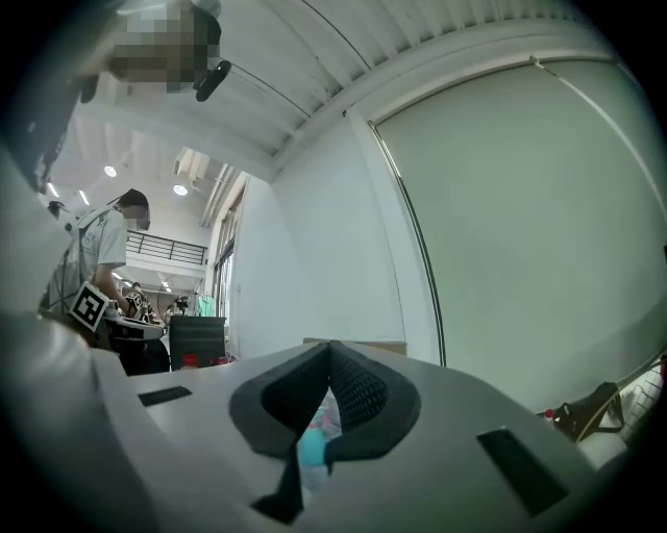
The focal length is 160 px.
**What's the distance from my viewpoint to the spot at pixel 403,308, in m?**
About 0.572 m from the camera.

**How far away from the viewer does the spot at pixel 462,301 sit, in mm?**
Roughly 575 mm.

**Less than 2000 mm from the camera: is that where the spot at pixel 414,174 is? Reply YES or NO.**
YES

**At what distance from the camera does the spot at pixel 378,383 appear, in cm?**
I'd estimate 6.1 cm.

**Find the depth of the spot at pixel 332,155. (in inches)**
The depth is 42.3 in.

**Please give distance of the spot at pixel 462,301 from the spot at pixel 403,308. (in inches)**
It comes to 11.9 in.

